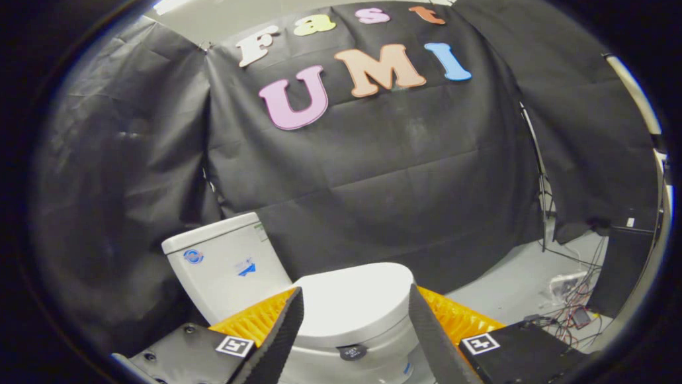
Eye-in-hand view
Q1. Are the camera and the toilet at x=329, y=331 separated by more than 5.1 in? Yes or no?
A1. yes

Q2. Distance from point x=546, y=226 to the toilet at x=329, y=331 in inches? Reply in plain English.
A2. roughly 47.0 in

Q3. distance from camera to point x=383, y=194 in inches? Reply in plain English.
A3. I'd say 32.1 in.

